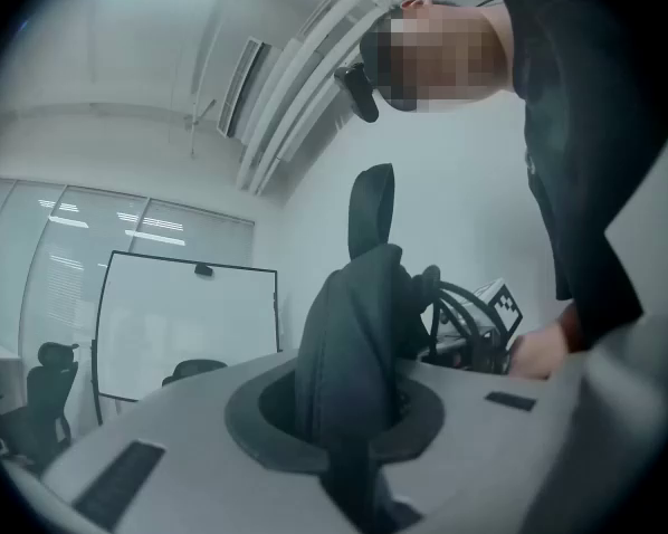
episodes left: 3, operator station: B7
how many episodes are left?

There are 3 episodes left.

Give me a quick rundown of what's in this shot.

A person in dark clothing leans over a pale surface with a dark fabric-covered object standing in a dark ring, in an office-like room with a whiteboard and chairs.

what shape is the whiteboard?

It's rectangular.

please estimate depth for pixel (305,293)
I need it in inches. Number only.

45.9

Any idea how far pixel (474,255) is from the point seen at (359,303) in inches? Number only.

21.9

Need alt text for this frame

Fisheye view of a person with a blurred face reaching over a light surface in a room with a whiteboard.

